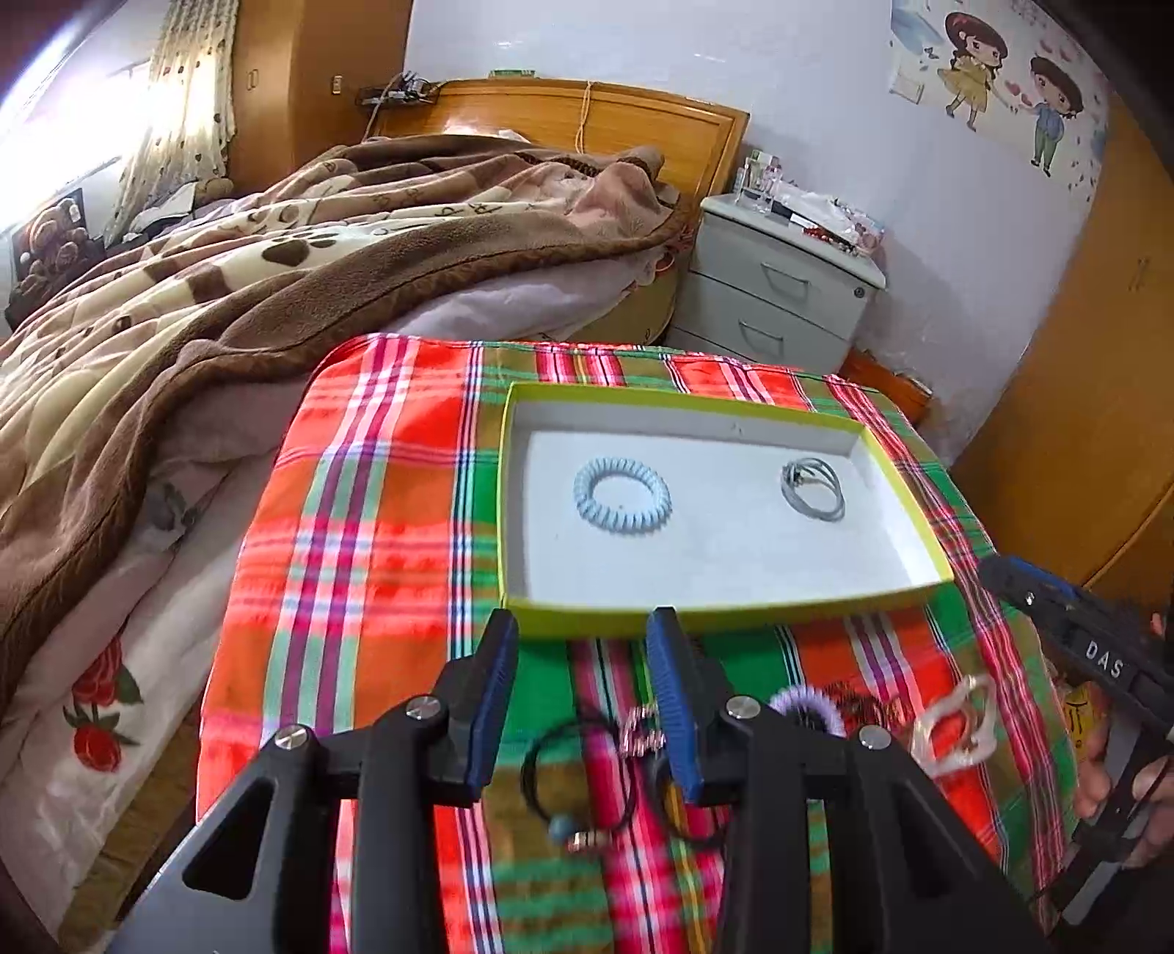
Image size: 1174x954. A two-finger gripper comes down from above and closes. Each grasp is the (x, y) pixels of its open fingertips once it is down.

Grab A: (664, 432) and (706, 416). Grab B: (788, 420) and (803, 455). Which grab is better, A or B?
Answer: B

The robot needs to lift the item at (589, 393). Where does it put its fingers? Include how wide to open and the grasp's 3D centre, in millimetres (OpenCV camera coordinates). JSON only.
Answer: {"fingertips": [[798, 591], [820, 649]], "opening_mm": 35, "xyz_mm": [120, 61, 210]}

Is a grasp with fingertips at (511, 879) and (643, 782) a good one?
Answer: No

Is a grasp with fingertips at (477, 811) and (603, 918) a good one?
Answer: No

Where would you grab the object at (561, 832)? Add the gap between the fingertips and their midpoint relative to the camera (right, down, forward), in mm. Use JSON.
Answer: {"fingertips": [[519, 776], [641, 882]], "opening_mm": 66, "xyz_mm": [0, 124, 139]}

